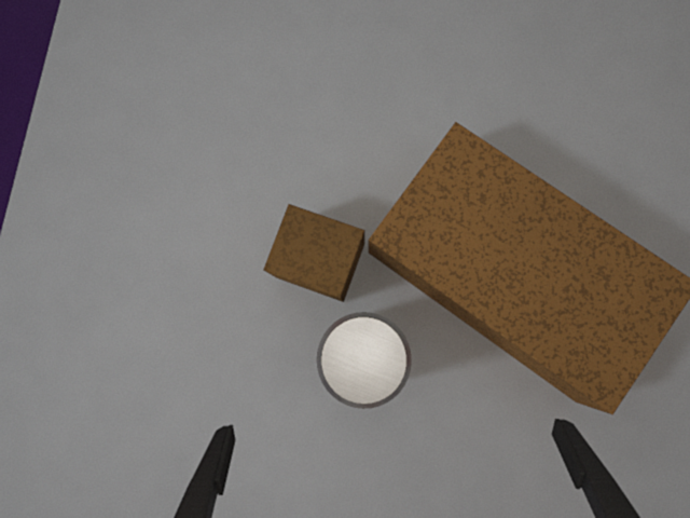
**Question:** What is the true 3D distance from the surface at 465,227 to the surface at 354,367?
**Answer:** approximately 14.7 cm

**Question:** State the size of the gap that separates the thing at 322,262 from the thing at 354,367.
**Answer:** approximately 1.7 cm

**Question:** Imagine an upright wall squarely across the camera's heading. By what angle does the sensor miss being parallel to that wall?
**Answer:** approximately 82°

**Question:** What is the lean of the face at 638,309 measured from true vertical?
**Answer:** approximately 90°

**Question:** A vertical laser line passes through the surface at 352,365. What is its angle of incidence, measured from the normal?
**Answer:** approximately 0°

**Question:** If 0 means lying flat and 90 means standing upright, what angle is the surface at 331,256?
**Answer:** approximately 0°

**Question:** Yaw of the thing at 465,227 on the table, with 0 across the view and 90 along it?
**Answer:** approximately 36°

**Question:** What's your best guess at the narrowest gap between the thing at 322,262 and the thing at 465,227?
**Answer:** approximately 0.6 cm

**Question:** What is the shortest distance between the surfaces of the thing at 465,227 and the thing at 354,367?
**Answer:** approximately 4.4 cm

